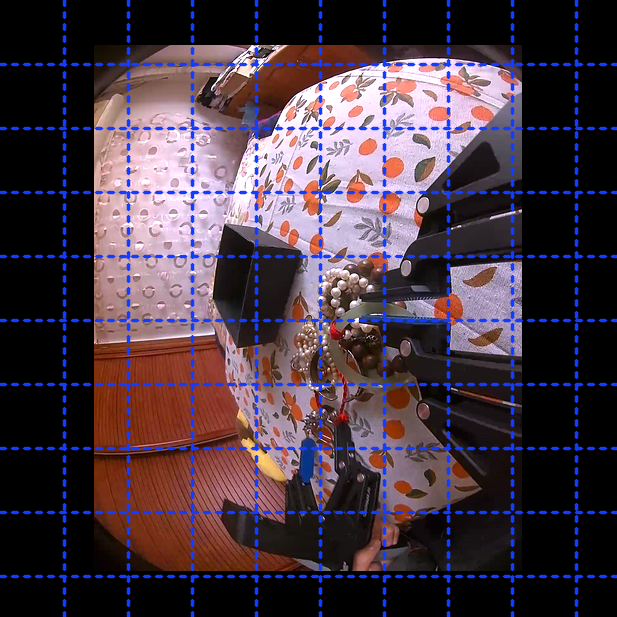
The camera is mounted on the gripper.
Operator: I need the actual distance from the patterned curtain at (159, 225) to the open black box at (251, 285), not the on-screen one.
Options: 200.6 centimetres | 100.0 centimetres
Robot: 200.6 centimetres
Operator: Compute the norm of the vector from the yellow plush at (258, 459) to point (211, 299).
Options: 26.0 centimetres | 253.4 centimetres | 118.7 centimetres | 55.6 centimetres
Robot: 118.7 centimetres
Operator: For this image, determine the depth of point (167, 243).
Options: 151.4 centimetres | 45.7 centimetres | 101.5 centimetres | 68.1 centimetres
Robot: 151.4 centimetres
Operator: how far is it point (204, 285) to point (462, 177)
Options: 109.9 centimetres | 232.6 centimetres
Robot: 232.6 centimetres
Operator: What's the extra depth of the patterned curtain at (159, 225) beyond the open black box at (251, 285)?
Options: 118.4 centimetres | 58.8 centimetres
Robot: 118.4 centimetres
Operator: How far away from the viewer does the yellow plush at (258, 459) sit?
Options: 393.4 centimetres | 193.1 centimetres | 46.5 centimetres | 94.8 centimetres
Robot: 46.5 centimetres
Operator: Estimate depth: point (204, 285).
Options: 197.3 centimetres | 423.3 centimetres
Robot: 197.3 centimetres
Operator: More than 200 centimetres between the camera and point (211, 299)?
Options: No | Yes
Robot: No
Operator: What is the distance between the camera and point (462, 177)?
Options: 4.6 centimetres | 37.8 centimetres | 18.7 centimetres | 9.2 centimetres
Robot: 4.6 centimetres
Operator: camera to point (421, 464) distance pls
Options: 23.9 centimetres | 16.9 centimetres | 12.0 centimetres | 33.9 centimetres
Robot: 12.0 centimetres
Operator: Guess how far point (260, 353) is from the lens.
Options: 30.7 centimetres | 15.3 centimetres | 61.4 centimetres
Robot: 30.7 centimetres
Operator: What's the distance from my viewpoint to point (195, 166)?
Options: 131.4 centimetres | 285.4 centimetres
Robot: 131.4 centimetres
